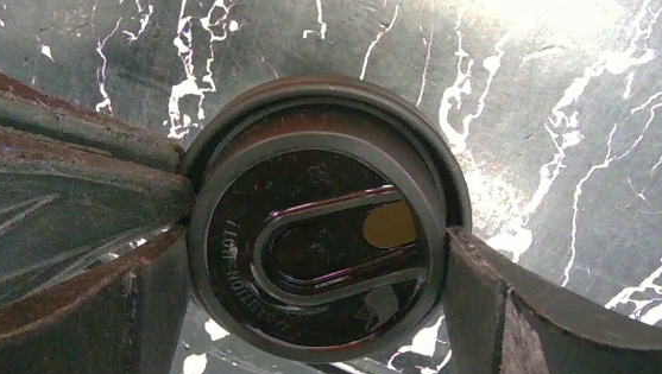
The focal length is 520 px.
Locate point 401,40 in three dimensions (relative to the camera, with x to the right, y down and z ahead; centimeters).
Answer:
(3.3, -6.8, 23.8)

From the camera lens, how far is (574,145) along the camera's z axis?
0.805 ft

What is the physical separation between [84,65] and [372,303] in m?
0.202

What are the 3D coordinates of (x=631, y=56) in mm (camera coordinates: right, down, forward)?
(137, -59, 229)

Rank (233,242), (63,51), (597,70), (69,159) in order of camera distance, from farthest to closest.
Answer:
(63,51), (597,70), (233,242), (69,159)

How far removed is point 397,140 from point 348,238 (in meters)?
0.029

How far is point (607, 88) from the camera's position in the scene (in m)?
0.235

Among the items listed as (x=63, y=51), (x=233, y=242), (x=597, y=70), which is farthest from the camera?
(x=63, y=51)

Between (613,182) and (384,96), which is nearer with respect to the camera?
(384,96)

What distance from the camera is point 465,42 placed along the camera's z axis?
0.235 meters

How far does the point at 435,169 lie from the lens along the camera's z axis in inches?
5.72

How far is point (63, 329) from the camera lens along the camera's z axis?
7.9 centimetres

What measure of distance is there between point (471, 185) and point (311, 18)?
0.113 metres

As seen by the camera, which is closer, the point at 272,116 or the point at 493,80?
the point at 272,116

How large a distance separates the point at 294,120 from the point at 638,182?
19.8 centimetres

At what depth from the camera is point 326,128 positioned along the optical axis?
127 mm

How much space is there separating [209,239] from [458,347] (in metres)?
0.069

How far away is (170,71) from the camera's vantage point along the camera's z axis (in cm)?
25.6

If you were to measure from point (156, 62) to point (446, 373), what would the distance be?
9.11 inches

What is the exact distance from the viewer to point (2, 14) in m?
0.255

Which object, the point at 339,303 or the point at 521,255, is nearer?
the point at 339,303

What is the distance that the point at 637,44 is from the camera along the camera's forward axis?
0.745ft

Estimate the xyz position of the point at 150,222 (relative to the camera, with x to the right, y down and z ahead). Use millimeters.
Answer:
(-48, 10, 139)
